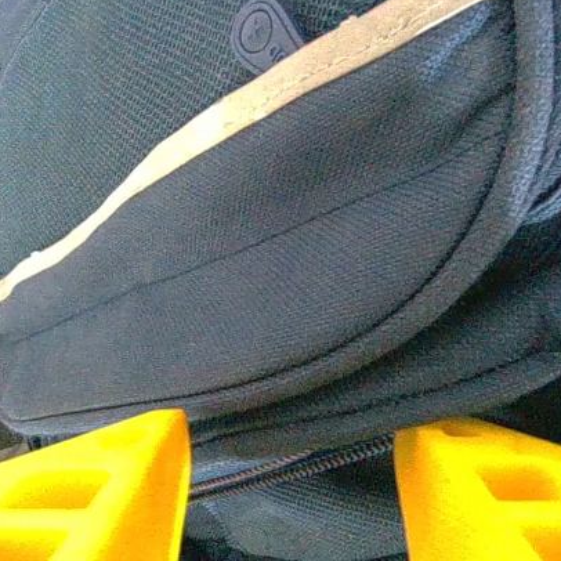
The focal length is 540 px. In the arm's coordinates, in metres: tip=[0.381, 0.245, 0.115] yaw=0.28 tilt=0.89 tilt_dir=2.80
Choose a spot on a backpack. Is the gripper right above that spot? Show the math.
Backpack: at (350, 170)
Spot straight below the gripper: (302, 430)
Offset right in the image ≈ 0.016 m
Offset up in the image ≈ 0.044 m
Image right, in the arm's axes = (cos(yaw), sin(yaw)) = (cos(0.28), sin(0.28)) = (0.961, 0.276)
Image up, in the arm's axes = (-sin(yaw), cos(yaw)) = (-0.276, 0.961)
Move = offset right * image right + offset up * image up = 0.016 * (0.961, 0.276) + 0.044 * (-0.276, 0.961) = (0.003, 0.047) m
Target = tip + move = (0.381, 0.245) + (0.003, 0.047) = (0.384, 0.292) m
Distance to move = sqrt(0.003^2 + 0.047^2) = 0.047 m
Lined up (within 0.02 m)? 0.047 >= 0.02, so no
